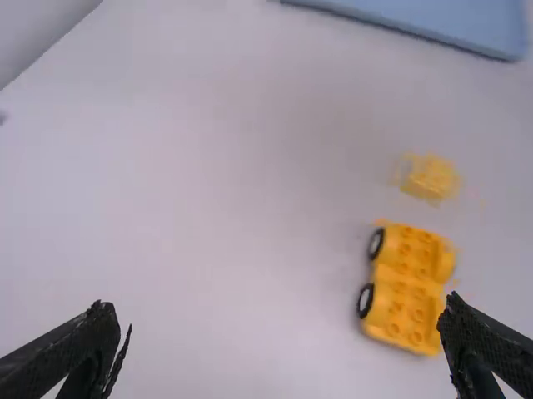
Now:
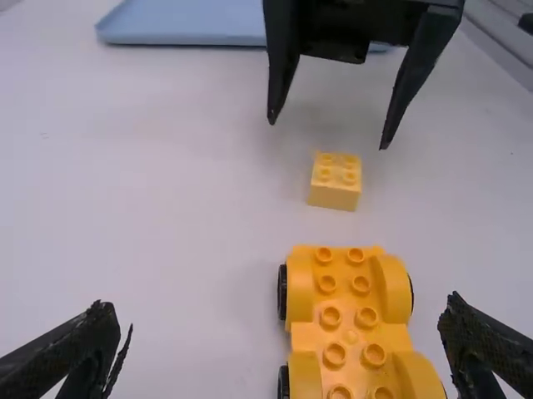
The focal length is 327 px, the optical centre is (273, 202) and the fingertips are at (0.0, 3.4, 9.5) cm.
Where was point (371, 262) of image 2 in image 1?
[435, 244]
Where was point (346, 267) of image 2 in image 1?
[419, 242]
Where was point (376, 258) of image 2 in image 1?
[438, 242]
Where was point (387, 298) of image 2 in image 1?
[438, 268]
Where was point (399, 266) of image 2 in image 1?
[452, 252]
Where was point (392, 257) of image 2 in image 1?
[449, 245]
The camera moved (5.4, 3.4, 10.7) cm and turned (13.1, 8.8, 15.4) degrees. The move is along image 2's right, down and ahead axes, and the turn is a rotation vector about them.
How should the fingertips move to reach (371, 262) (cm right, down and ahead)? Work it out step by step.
Match in image 1: (435, 244)
Lens distortion: small
Without the rotation = (435, 244) rotated by (-13.1, -8.8, -15.4) degrees = (397, 279)
Parallax in x = 397 - 371 = 26 px
Pixels from centre = 397 - 273 = 124 px
Depth = (focal length * move right - pixels from centre * move ahead) / parallax = (327 * 5.4 - 124 * 10.7) / 26 = (1765.8 - 1326.8) / 26 = 439 / 26 = 16.9 cm
Right of the camera = (x - centre x) * depth / focal length = (371 - 273) * 16.9 / 327 = 5.1 cm
Down from the camera = (y - centre y) * depth / focal length = (262 - 202) * 16.9 / 327 = 3.1 cm
Offset = (right, down, depth) - fingertips = (5.1, 3.1, 16.9) - (0.0, 3.4, 9.5) = (5.1, -0.3, 7.4) cm
Between the fingers? no
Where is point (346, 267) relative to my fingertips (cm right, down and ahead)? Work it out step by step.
Match in image 1: (419, 242)
Lens distortion: small
Without the rotation = (419, 242) rotated by (-13.1, -8.8, -15.4) degrees = (382, 282)
Parallax in x = 382 - 346 = 36 px
Pixels from centre = 382 - 273 = 109 px
Depth = (focal length * move right - pixels from centre * move ahead) / parallax = (327 * 5.4 - 109 * 10.7) / 36 = (1765.8 - 1166.3) / 36 = 599.5 / 36 = 16.7 cm
Right of the camera = (x - centre x) * depth / focal length = (346 - 273) * 16.7 / 327 = 3.7 cm
Down from the camera = (y - centre y) * depth / focal length = (267 - 202) * 16.7 / 327 = 3.3 cm
Offset = (right, down, depth) - fingertips = (3.7, 3.3, 16.7) - (0.0, 3.4, 9.5) = (3.7, -0.1, 7.2) cm
Between the fingers? no
